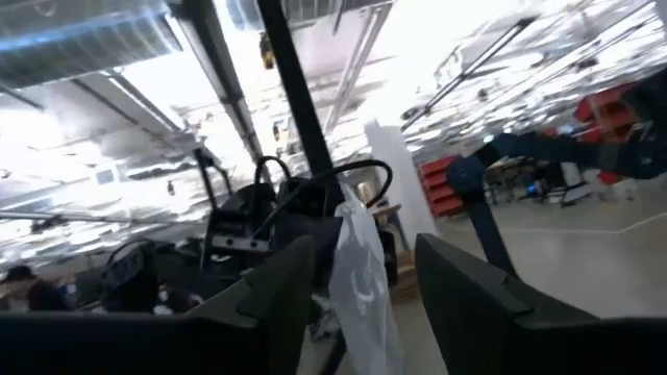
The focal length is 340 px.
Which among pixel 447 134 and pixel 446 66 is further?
pixel 447 134

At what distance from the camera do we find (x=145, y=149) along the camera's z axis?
443.8cm

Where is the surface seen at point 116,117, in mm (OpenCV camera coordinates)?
(-2431, -808, 3706)

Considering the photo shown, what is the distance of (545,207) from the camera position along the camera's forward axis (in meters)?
5.21

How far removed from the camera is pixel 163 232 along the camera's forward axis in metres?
4.85

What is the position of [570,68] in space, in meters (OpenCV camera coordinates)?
(3.370, -1.748, 4.786)

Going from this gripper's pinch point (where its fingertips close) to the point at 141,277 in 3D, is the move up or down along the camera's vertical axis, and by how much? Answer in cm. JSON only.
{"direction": "down", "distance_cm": 10.8}

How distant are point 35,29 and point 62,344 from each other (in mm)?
2678

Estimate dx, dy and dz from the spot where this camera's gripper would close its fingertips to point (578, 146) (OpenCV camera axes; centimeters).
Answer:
(35.0, -8.4, 38.5)

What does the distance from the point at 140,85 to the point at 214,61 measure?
3.928 ft

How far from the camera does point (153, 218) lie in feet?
15.85

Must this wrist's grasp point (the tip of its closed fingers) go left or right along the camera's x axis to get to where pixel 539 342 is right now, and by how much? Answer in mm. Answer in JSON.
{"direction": "right", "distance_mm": 22}

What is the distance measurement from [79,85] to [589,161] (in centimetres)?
387.8

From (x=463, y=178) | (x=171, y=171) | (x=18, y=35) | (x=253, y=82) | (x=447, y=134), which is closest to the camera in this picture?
(x=463, y=178)

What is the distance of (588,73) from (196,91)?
525.2 cm

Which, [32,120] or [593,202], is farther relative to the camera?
[593,202]

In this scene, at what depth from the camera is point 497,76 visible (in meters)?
5.02

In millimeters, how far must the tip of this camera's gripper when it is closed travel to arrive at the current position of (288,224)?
195

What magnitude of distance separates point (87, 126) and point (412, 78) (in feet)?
13.07

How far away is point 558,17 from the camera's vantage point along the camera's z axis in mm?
3872

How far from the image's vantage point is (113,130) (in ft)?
12.74

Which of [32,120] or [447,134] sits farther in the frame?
[447,134]

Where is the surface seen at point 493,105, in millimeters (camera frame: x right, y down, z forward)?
(2478, -1324, 5269)

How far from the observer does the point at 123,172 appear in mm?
4527

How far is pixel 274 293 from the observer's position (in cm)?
6.6

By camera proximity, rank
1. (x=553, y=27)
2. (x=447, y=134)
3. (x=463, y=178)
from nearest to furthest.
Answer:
(x=463, y=178)
(x=553, y=27)
(x=447, y=134)

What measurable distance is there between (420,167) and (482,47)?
6.803 feet
